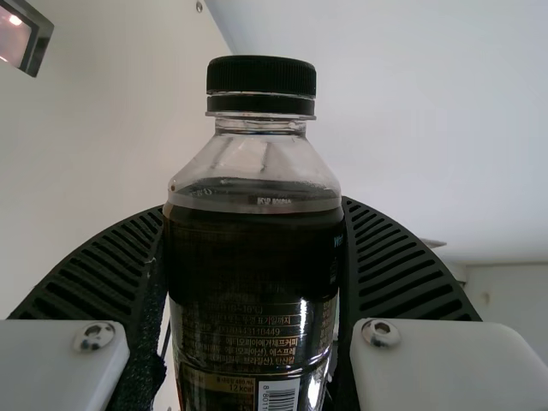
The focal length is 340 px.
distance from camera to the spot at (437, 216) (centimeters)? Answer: 109
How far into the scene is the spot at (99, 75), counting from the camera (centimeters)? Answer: 34
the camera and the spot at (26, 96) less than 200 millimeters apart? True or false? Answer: False
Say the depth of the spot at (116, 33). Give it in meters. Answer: 0.35
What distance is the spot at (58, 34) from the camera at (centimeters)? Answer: 29
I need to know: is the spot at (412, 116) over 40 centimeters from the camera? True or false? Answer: True
